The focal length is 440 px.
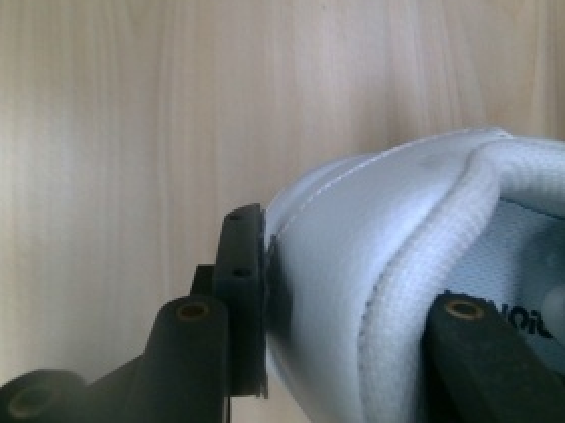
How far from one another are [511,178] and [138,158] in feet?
0.52

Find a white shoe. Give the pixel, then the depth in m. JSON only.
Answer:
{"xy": [360, 276], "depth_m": 0.077}

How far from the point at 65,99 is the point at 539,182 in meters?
0.20

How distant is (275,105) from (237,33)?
4.0cm

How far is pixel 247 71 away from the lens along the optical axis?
0.681 feet

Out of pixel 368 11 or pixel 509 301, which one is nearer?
pixel 509 301

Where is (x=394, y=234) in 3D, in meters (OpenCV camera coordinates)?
(0.020, 0.004, 0.081)

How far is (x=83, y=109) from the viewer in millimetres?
203

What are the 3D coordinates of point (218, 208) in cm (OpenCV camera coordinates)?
(-3.0, -0.1, 20.2)

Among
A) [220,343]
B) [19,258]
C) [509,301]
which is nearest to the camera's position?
[220,343]

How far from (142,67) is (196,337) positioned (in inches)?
6.81

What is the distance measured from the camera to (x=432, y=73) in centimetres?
21.2

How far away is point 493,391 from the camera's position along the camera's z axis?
0.183ft

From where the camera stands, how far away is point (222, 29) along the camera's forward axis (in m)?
0.21

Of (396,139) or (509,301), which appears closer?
(509,301)

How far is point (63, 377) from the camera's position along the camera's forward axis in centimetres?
6.0

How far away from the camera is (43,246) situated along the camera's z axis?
19.8 centimetres

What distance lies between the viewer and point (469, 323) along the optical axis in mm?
71
